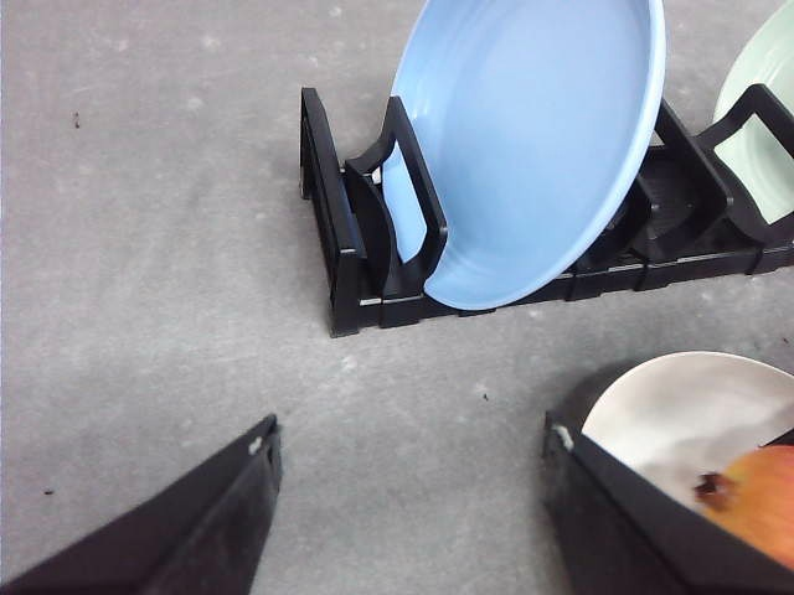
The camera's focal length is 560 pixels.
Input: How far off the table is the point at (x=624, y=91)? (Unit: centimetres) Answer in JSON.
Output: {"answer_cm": 15.6}
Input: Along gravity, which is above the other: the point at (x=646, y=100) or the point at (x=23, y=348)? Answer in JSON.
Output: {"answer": "point at (x=646, y=100)"}
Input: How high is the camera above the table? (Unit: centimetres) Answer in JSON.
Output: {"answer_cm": 29.0}
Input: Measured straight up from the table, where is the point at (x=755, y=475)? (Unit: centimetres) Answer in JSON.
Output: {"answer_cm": 7.2}
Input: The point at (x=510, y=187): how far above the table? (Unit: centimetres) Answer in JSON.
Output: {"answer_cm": 7.8}
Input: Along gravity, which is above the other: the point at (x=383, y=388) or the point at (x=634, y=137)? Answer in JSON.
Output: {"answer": "point at (x=634, y=137)"}
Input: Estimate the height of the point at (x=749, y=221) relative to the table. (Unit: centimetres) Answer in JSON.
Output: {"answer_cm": 2.6}
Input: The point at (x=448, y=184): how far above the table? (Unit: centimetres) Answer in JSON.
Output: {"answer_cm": 4.2}
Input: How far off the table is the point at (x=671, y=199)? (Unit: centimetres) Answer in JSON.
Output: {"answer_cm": 4.8}
